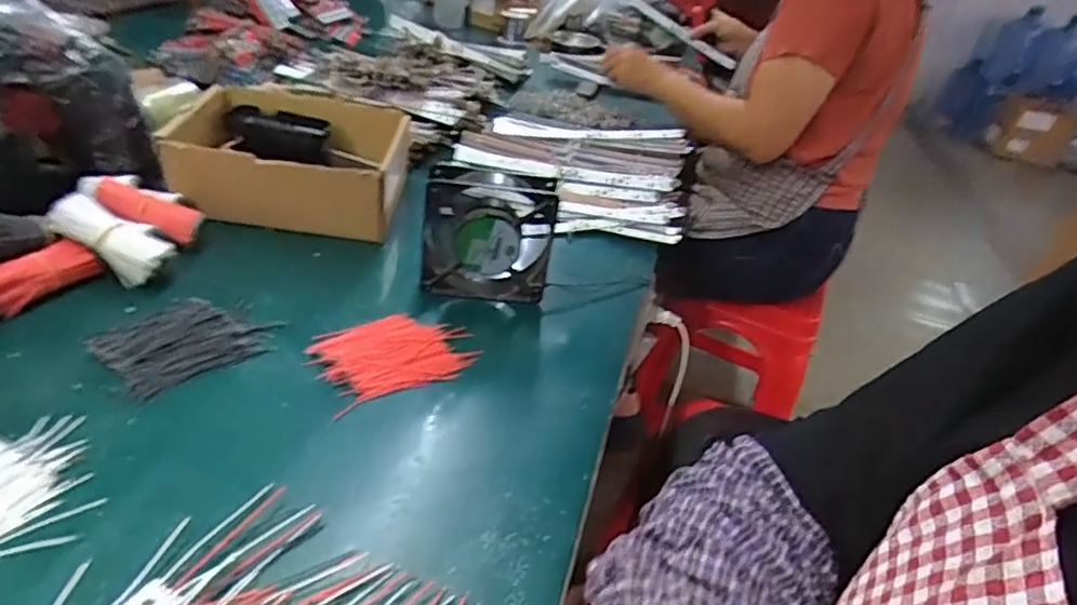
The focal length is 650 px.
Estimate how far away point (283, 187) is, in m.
0.69
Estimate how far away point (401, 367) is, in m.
0.53
